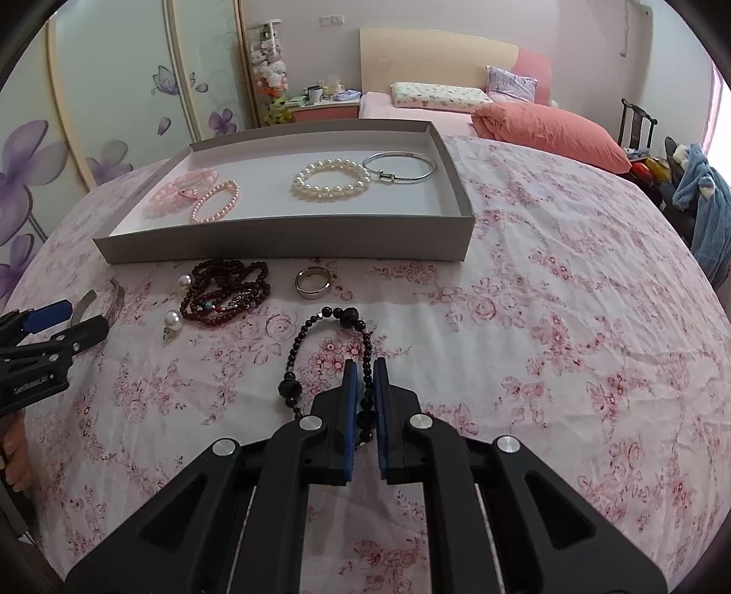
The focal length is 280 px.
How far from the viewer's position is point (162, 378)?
125 mm

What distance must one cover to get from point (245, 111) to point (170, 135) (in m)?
0.907

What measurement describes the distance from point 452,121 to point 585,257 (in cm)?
143.3

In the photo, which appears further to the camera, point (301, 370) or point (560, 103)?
point (560, 103)

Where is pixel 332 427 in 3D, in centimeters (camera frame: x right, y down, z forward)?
(-0.9, 3.7, 7.4)

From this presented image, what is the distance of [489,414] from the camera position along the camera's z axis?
11.2 cm

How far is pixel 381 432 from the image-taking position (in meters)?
0.074

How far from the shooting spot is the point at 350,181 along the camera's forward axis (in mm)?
238

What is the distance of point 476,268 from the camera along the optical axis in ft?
0.554

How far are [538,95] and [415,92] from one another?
105.9 cm

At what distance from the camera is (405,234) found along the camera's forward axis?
6.13 inches

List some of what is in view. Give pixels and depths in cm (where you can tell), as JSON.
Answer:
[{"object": "coral quilt", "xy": [548, 128], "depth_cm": 79.1}, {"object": "black bead bracelet", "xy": [349, 315]}, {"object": "tray", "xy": [283, 241], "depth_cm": 16.5}, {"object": "dark red bead string", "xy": [228, 292]}, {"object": "silver ring", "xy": [313, 282]}, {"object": "floral wardrobe", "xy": [114, 92]}]

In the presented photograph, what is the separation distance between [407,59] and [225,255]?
2.123m

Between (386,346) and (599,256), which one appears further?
(599,256)

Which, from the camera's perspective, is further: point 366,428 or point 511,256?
point 511,256

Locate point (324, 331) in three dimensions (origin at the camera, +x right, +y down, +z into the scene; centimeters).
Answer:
(-2.1, 1.8, 14.4)

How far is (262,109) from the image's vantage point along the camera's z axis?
5.627 ft

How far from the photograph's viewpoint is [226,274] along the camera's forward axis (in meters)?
0.171
